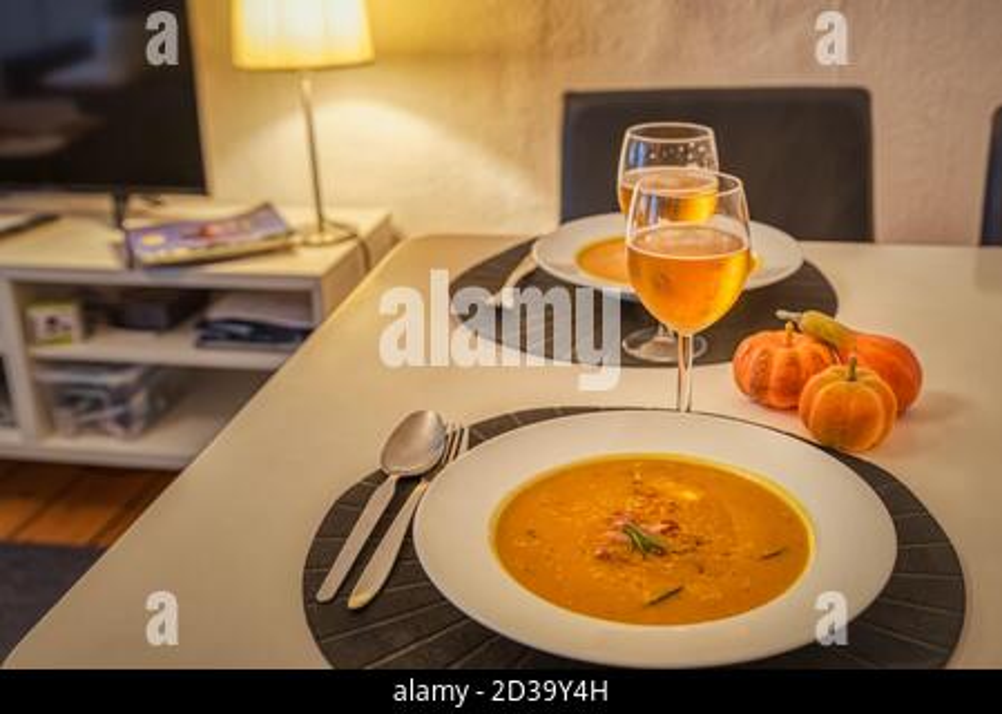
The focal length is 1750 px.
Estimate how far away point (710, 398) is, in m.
1.349
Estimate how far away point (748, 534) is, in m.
1.118
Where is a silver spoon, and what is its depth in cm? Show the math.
Position in the image: (396, 467)
Edges: (318, 601), (434, 413)
Size in pixels = √((434 − 318)² + (601 − 413)²) = 221 px
True size ≈ 15.6 cm
Distance from the camera = focal length × true size / size in pixels = 1750 × 15.6 / 221 = 123.5 cm
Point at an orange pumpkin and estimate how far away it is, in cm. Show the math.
Position in the image: (869, 353)
Edges: (779, 311), (920, 384)
Size in pixels = √((920 − 779)² + (384 − 311)²) = 159 px
True size ≈ 11.8 cm
Distance from the camera = focal length × true size / size in pixels = 1750 × 11.8 / 159 = 129.9 cm
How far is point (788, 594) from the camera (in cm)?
105.0
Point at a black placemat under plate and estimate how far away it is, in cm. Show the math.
Position in the image: (465, 641)
Edges: (304, 596), (960, 592)
Size in pixels = √((960 − 304)² + (596 − 592)²) = 656 px
True size ≈ 39.7 cm
Distance from the camera = focal length × true size / size in pixels = 1750 × 39.7 / 656 = 105.9 cm
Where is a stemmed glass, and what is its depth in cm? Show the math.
Position in the image: (688, 253)
Edges: (686, 409), (690, 170)
Size in pixels = √((690 − 686)² + (409 − 170)²) = 239 px
True size ≈ 16.8 cm
Distance from the camera = focal length × true size / size in pixels = 1750 × 16.8 / 239 = 123.0 cm
